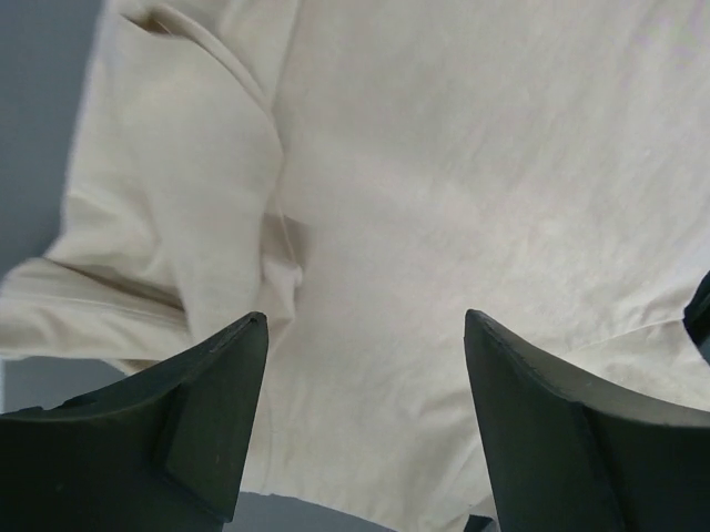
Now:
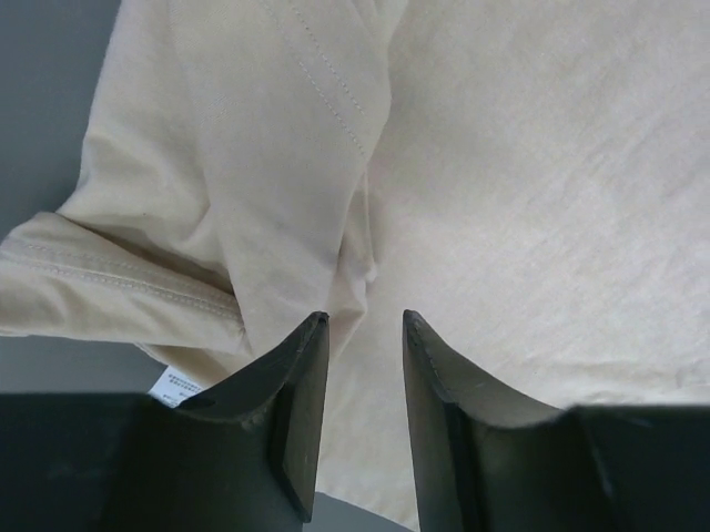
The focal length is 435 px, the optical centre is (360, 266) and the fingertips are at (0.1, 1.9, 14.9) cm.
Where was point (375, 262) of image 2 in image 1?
[300, 270]
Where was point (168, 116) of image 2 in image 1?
[124, 174]
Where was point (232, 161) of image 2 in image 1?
[169, 199]
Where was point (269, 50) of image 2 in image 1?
[184, 115]
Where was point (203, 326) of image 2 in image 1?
[162, 338]
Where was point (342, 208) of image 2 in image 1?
[254, 228]
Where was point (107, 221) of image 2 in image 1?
[85, 261]
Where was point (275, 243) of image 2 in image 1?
[210, 259]
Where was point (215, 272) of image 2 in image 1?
[172, 294]
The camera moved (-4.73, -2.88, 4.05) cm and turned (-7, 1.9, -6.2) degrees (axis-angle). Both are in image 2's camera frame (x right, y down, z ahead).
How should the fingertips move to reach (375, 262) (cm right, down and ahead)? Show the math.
Same point in image 1: (300, 270)
Lens distortion: small
Without the rotation = (300, 270) rotated by (7, -1.9, 6.2) degrees = (288, 209)
Shift in x = 288 - 375 = -87 px
Pixels from centre = 288 - 360 = -72 px
Depth = (focal length * move right - pixels from centre * move ahead) / shift = (435 * (-4.73) - (-72) * 4.05) / (-87) = (-2057.55 - (-291.6)) / (-87) = -1765.95 / (-87) = 20.3 cm
Right of the camera = (x - centre x) * depth / focal length = (375 - 360) * 20.3 / 435 = 0.7 cm
Down from the camera = (y - centre y) * depth / focal length = (262 - 266) * 20.3 / 435 = -0.2 cm
From the fingertips = (right, down, depth) - fingertips = (0.7, -0.2, 20.3) - (0.1, 1.9, 14.9) = (0.6, -2.1, 5.4) cm
Between the fingers? no
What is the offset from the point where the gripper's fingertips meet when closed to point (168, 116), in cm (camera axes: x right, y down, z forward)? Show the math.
Same point in image 1: (124, 174)
Lens distortion: small
Without the rotation = (124, 174) rotated by (7, -1.9, 6.2) degrees = (110, 87)
Shift in x = 110 - 168 = -58 px
Pixels from centre = 110 - 360 = -250 px
Depth = (focal length * move right - pixels from centre * move ahead) / shift = (435 * (-4.73) - (-250) * 4.05) / (-58) = (-2057.55 - (-1012.5)) / (-58) = -1045.05 / (-58) = 18.0 cm
Right of the camera = (x - centre x) * depth / focal length = (168 - 360) * 18.0 / 435 = -7.9 cm
Down from the camera = (y - centre y) * depth / focal length = (116 - 266) * 18.0 / 435 = -6.2 cm
From the fingertips = (right, down, depth) - fingertips = (-7.9, -6.2, 18.0) - (0.1, 1.9, 14.9) = (-8.0, -8.1, 3.1) cm
Between the fingers? no
